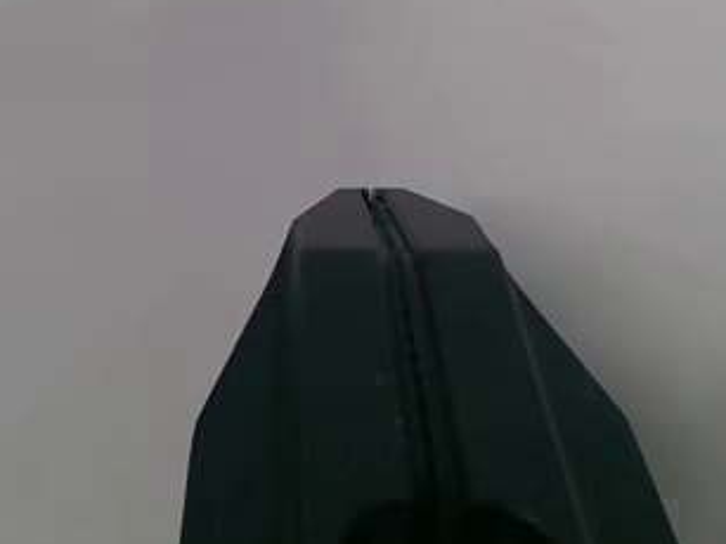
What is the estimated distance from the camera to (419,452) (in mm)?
63

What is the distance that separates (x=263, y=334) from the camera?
7.2 cm

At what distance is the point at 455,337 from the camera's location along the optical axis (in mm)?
69

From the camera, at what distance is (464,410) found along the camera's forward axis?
0.065m

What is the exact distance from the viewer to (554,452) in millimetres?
64

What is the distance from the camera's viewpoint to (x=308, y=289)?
0.233ft

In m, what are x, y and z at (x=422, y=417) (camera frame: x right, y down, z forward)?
(0.004, 0.010, 0.065)

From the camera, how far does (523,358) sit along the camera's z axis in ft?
0.226

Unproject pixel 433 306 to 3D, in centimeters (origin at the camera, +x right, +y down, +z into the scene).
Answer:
(0.5, 0.2, 7.1)

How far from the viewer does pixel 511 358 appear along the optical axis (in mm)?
69

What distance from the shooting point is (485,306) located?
7.2cm

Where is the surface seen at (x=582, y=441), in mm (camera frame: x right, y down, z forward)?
(15, 11, 66)
